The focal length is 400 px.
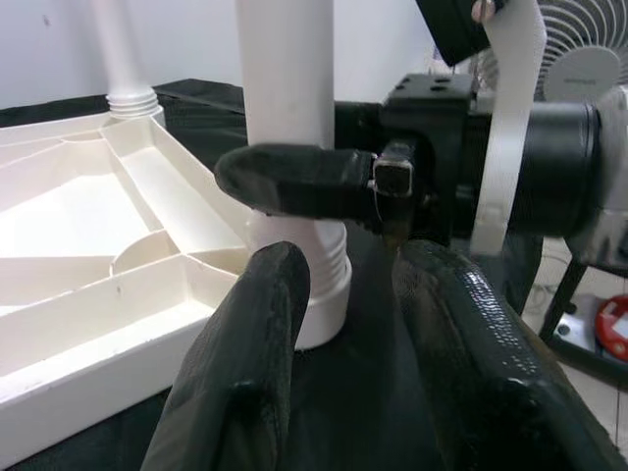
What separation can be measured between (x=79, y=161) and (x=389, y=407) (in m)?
0.333

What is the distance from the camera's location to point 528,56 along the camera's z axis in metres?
0.102

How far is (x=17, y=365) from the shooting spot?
7.05 inches

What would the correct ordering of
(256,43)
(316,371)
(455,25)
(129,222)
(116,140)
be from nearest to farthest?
(455,25) → (256,43) → (316,371) → (129,222) → (116,140)

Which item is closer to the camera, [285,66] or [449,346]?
[449,346]

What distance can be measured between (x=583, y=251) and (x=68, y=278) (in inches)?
9.62

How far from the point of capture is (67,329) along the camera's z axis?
186mm

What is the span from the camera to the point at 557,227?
13.1 centimetres

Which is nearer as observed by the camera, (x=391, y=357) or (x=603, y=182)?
(x=603, y=182)

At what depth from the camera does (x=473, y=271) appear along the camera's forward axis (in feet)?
0.238

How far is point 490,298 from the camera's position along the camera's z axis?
6.6 centimetres

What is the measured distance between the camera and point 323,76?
0.150 metres

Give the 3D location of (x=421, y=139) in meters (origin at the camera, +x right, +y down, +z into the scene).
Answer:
(0.034, -0.031, 0.128)

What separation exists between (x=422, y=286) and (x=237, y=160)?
0.324ft

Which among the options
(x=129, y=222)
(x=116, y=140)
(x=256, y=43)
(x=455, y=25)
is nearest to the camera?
(x=455, y=25)

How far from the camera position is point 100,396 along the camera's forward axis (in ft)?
0.535

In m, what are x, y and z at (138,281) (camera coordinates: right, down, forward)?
(-0.088, 0.023, 0.197)

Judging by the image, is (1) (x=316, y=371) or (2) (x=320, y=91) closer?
(2) (x=320, y=91)

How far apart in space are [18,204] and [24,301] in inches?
5.10

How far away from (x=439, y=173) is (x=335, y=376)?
113 millimetres

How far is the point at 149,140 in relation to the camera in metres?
0.422

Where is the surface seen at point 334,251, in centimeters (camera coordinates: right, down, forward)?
(0.8, 0.8, 18.9)
